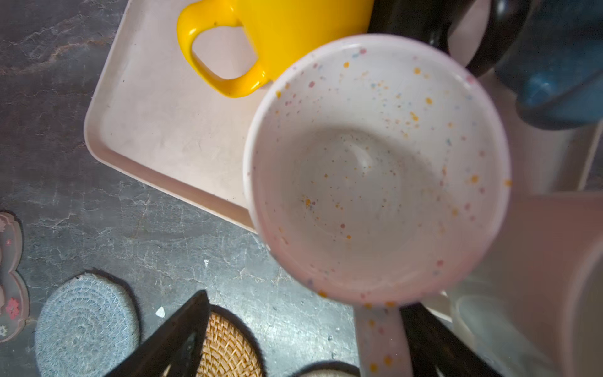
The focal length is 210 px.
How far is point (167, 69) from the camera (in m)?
0.202
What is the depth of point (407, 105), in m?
0.095
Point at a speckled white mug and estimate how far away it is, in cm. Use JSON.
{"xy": [399, 106], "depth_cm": 9.8}
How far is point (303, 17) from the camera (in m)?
0.095
